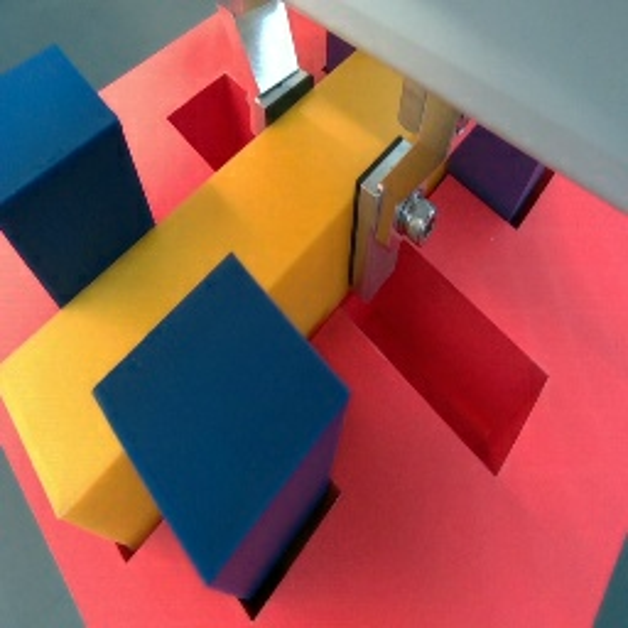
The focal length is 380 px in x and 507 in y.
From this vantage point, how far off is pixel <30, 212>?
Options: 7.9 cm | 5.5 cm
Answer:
7.9 cm
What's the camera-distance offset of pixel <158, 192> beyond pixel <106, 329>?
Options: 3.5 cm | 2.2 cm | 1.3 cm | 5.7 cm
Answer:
5.7 cm
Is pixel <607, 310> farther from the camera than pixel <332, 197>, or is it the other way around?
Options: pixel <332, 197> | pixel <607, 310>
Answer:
pixel <607, 310>
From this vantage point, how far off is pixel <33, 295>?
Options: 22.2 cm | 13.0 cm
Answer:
13.0 cm
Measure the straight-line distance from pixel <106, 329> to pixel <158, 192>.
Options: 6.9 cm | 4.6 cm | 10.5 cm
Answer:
6.9 cm
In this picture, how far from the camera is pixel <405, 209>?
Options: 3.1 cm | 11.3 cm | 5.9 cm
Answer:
11.3 cm
